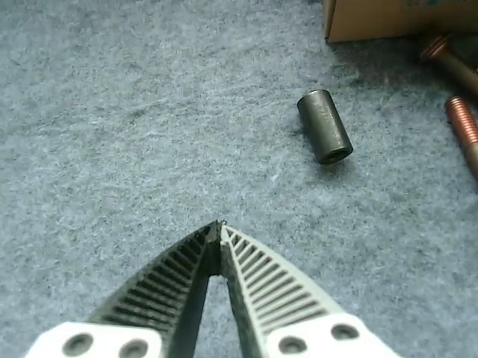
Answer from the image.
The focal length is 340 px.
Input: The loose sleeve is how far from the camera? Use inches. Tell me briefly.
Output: Depth: 6.4 in.
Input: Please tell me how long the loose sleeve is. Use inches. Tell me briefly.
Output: 1.5 in end to end.
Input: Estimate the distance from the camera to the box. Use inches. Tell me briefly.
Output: Depth: 6.8 in.
